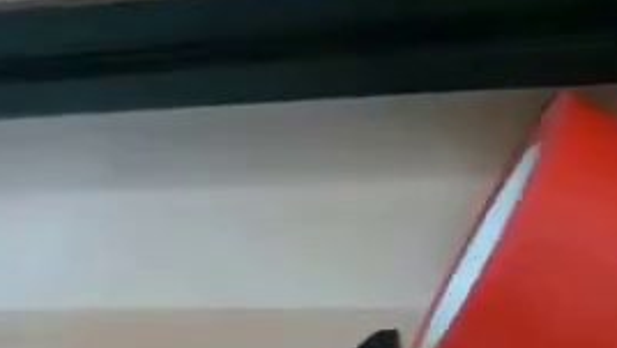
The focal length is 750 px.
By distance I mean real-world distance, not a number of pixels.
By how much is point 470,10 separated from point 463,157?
3.2cm

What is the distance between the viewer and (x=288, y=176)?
0.551 ft

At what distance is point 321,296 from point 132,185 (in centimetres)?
4.9

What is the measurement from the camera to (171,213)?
0.593 ft

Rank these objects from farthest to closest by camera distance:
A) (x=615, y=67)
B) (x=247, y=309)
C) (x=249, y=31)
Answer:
1. (x=247, y=309)
2. (x=249, y=31)
3. (x=615, y=67)

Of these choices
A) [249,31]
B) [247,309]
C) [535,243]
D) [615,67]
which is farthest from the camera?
[247,309]

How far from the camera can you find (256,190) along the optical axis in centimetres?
17.1

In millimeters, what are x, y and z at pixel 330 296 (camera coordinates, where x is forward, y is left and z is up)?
(174, -5, -28)

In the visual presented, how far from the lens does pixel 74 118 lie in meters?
0.181

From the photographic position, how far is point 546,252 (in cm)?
8.5

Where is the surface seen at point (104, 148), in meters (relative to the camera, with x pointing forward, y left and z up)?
(0.181, 0.044, 0.005)

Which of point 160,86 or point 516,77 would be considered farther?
point 160,86

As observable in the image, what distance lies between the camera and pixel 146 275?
0.189 metres

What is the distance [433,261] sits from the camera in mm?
163

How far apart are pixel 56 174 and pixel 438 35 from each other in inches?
3.86

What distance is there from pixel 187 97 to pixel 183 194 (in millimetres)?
27

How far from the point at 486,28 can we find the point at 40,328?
0.139 metres

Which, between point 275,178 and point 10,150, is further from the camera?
point 10,150

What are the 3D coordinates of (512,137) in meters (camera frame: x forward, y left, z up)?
(0.146, -0.040, 0.008)

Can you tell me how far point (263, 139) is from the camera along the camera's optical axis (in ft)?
0.548

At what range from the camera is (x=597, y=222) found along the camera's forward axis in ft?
0.278

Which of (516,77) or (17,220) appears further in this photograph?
(17,220)

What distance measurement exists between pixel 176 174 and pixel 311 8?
54 millimetres
